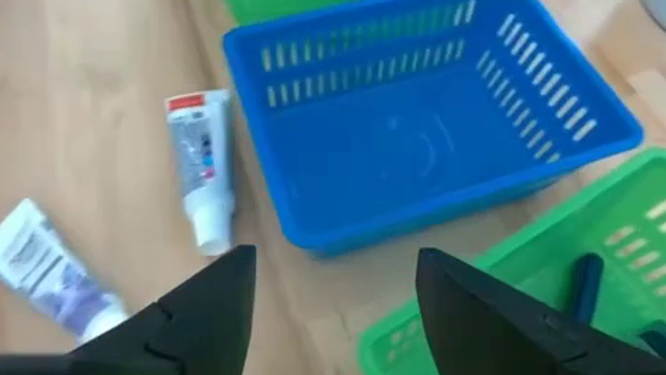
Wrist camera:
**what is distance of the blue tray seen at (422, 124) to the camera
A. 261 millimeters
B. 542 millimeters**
A

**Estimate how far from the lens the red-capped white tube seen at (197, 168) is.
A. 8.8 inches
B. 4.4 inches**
A

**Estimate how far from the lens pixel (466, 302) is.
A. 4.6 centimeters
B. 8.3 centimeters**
B

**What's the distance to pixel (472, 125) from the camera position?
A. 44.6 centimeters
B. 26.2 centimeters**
B

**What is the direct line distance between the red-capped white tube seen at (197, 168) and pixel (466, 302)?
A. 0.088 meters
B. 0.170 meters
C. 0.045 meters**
B

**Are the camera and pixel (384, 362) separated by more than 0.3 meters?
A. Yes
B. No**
B

